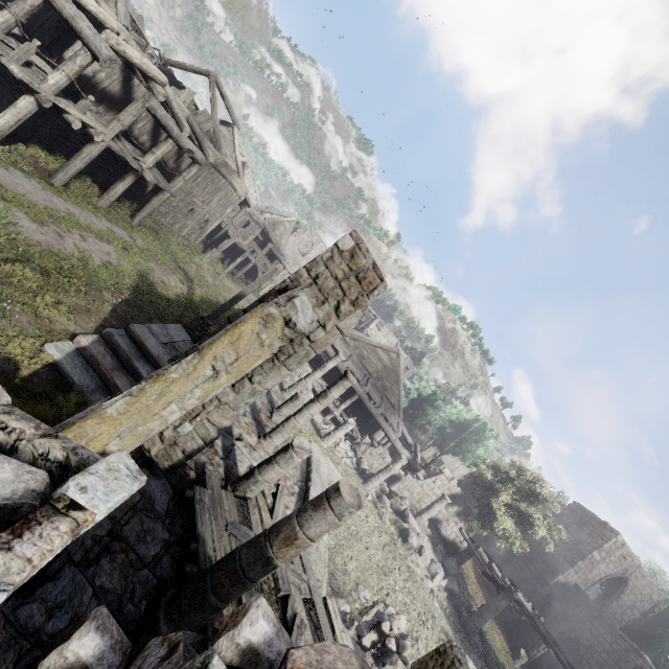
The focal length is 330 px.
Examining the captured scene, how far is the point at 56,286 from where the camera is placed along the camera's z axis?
8.98 meters

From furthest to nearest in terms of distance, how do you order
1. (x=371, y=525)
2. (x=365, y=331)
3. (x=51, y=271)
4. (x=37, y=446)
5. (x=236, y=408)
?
(x=365, y=331)
(x=371, y=525)
(x=51, y=271)
(x=236, y=408)
(x=37, y=446)

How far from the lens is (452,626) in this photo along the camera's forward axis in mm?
14930

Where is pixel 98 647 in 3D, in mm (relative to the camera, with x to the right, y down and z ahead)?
(-1352, 1796, 1919)

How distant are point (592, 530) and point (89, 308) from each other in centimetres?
3391

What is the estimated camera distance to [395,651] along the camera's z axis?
10.5 m

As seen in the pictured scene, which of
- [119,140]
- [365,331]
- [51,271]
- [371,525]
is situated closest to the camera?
[51,271]

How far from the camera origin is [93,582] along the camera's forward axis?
14.4 ft

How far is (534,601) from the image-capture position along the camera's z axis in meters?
23.6

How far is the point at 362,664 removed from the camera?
2021 mm

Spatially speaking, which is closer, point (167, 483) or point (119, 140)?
point (167, 483)

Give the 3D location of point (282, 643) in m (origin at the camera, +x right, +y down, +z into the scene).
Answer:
(-0.31, 1.85, 2.00)

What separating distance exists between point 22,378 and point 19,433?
20.5ft

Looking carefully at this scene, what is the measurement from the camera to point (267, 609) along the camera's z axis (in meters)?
2.04

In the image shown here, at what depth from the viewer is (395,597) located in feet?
43.7

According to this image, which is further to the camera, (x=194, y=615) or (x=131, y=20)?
(x=131, y=20)

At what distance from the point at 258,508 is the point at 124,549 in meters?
3.50

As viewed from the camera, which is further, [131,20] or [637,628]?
[637,628]

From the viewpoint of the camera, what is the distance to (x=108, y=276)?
11.5 m

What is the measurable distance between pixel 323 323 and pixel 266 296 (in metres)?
1.23

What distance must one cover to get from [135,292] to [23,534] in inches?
513

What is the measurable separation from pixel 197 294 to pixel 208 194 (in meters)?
9.18

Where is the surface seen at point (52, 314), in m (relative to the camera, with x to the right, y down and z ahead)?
(-7.01, -0.51, 8.32)
